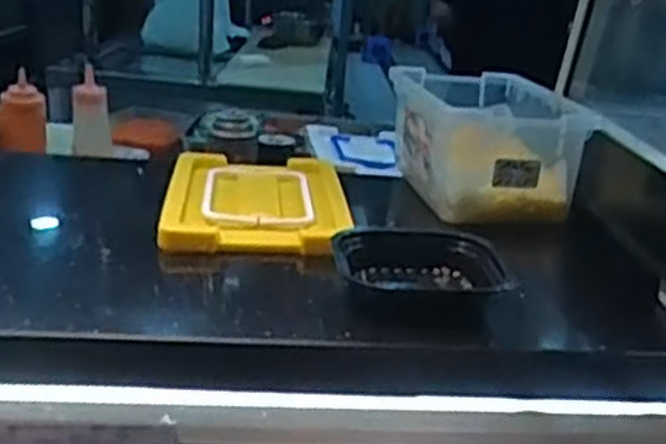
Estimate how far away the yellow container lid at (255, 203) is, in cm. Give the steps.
Opposite edges: (158, 219), (354, 225)
True size: about 19.1 cm
Size in the image = sqrt((354 - 158)^2 + (225 - 219)^2) = 196 px
Focal length: about 870 px
Distance = focal length * true size / size in the image = 870 * 19.1 / 196 = 84.8 cm
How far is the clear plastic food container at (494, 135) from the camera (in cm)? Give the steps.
Opposite edges: (396, 124), (598, 124)
True size: about 22.4 cm
Size in the image = 598 - 396 = 202 px
Distance = focal length * true size / size in the image = 870 * 22.4 / 202 = 96.5 cm
